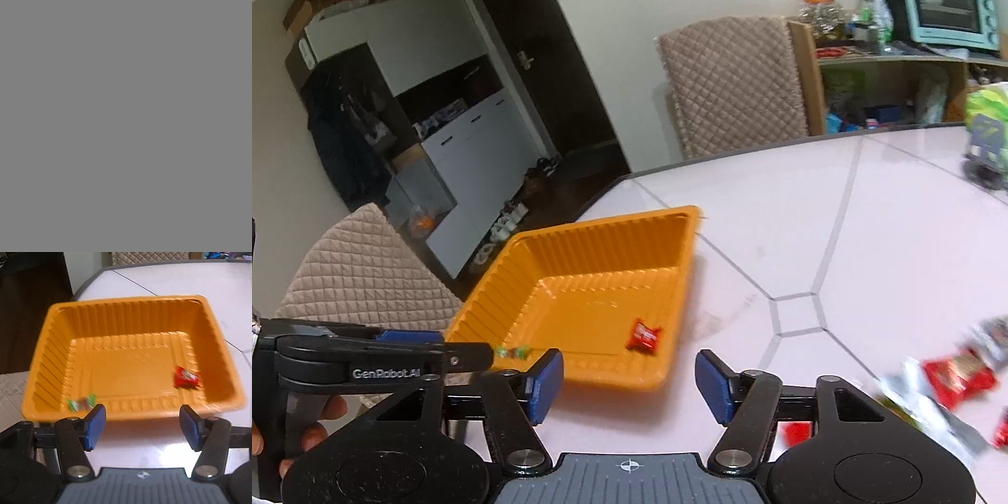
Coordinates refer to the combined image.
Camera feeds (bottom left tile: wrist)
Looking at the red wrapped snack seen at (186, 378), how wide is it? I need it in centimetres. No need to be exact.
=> 4 centimetres
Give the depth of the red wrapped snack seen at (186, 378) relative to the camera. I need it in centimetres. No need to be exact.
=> 32 centimetres
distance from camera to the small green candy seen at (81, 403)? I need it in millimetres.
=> 295 millimetres
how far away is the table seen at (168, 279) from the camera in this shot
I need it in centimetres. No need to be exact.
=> 53 centimetres
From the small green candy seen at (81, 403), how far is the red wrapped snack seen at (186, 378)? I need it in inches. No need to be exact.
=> 6 inches
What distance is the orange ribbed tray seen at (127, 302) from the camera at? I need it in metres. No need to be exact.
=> 0.36 metres
